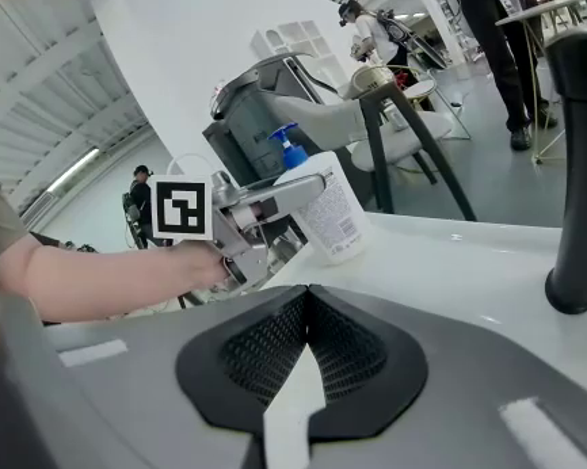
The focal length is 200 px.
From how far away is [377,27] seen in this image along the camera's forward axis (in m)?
1.17

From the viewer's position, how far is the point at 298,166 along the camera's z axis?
23.4 centimetres

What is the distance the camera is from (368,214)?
1.064 ft

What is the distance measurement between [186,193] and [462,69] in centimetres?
472.6

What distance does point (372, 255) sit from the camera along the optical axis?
0.27 m

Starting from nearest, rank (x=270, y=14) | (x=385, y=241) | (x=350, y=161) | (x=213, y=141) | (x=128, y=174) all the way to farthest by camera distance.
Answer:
(x=385, y=241) < (x=350, y=161) < (x=213, y=141) < (x=270, y=14) < (x=128, y=174)

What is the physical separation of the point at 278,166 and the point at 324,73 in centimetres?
69.9

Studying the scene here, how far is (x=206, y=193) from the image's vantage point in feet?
0.62

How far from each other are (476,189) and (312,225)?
1006 millimetres

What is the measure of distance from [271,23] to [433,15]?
3.90 metres

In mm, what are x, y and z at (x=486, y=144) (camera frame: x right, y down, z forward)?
(1194, -493, 868)

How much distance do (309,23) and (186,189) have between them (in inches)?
128.21

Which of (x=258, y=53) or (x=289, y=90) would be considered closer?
(x=289, y=90)

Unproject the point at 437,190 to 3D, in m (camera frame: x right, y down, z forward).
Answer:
(0.772, -0.206, 0.932)

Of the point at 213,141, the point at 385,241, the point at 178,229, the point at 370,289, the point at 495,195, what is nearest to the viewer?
the point at 178,229

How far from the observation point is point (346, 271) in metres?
0.28

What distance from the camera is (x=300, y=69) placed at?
2.975ft

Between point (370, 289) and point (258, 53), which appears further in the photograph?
point (258, 53)

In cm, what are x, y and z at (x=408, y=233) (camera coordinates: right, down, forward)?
(14.9, 0.4, 24.6)

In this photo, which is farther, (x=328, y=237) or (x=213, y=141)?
(x=213, y=141)

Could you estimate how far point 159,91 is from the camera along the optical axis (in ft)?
3.38

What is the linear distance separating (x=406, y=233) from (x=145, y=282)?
333 millimetres

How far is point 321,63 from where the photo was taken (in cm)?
204.5
